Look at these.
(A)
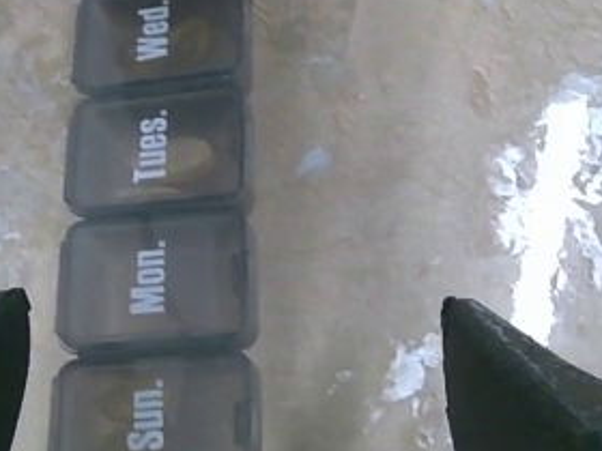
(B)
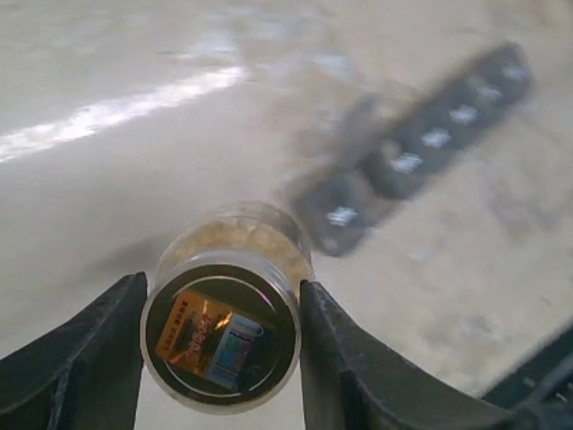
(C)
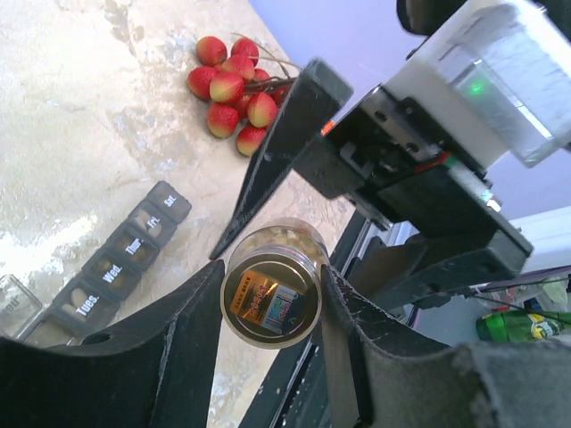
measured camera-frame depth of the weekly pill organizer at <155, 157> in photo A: 173 mm
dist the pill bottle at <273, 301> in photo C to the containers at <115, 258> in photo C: 188 mm
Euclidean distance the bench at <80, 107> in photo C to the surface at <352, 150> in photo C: 274 mm
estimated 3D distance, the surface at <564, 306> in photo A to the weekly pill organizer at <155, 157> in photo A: 112 mm
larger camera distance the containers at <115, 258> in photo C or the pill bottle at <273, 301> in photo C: The containers
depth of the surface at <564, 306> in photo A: 216 mm
